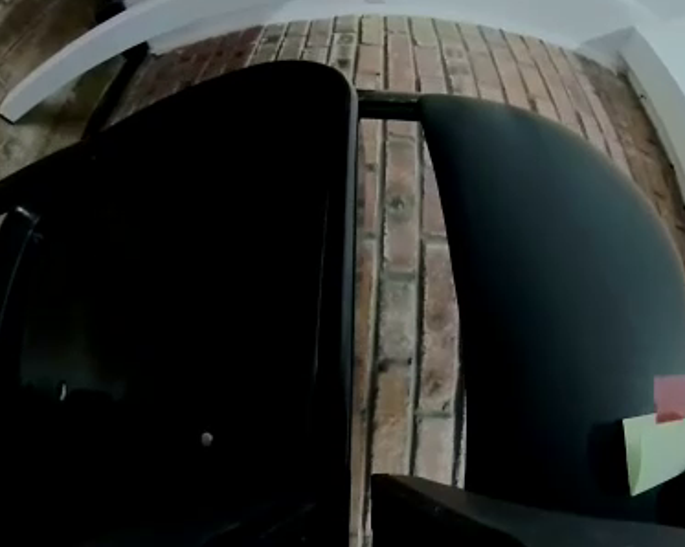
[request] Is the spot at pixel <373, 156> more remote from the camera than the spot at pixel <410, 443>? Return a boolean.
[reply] true
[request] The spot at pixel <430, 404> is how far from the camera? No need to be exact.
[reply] 0.31 m
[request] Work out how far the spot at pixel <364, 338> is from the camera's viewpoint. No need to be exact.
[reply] 0.35 m
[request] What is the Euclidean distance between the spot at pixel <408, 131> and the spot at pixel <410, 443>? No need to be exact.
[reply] 0.48 m
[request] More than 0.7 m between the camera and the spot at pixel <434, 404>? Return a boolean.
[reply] false
